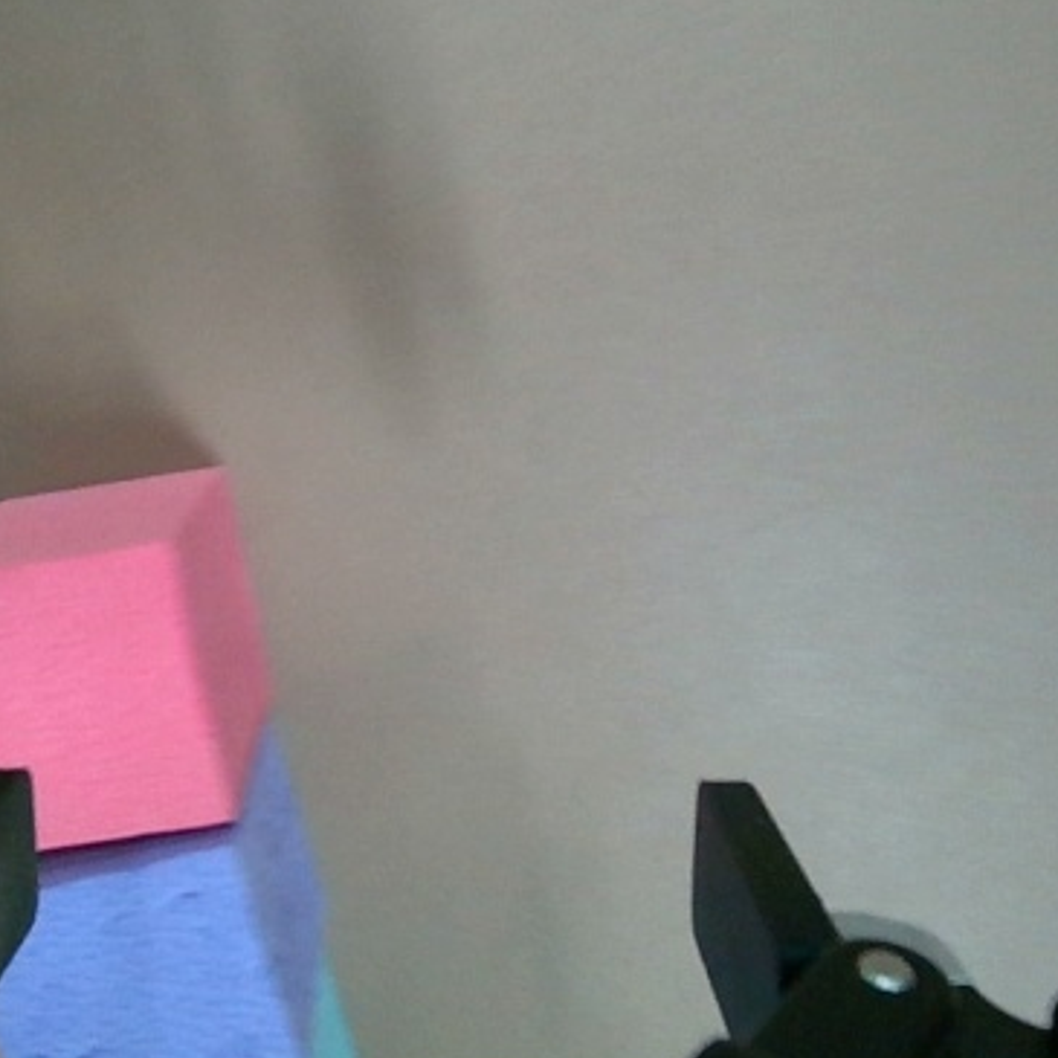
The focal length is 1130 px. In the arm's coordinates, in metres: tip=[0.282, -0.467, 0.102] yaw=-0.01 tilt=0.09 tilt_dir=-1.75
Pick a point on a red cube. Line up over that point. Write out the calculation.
Red cube: at (76, 656)
Going straight down, the gripper lands at: (403, 586)
Gap right in the image ~ -0.061 m
Gap up in the image ~ 0.005 m (measured in the arm's xy plane; from this camera angle, the point appears below the landing spot)
Image right, in the arm's axes = (cos(yaw), sin(yaw)) = (cos(-0.01), sin(-0.01)) = (1.000, -0.010)
Image up, in the arm's axes = (-sin(yaw), cos(yaw)) = (0.010, 1.000)
Move = gap right * image right + gap up * image up = -0.061 * (1.000, -0.010) + 0.005 * (0.010, 1.000) = (-0.061, 0.006) m
Target = tip + move = (0.282, -0.467) + (-0.061, 0.006) = (0.221, -0.461) m
Length of the move = sqrt((-0.061)**2 + 0.006**2) = 0.061 m
Lined up to begin with (within 0.02 m)? 0.061 >= 0.02, so no
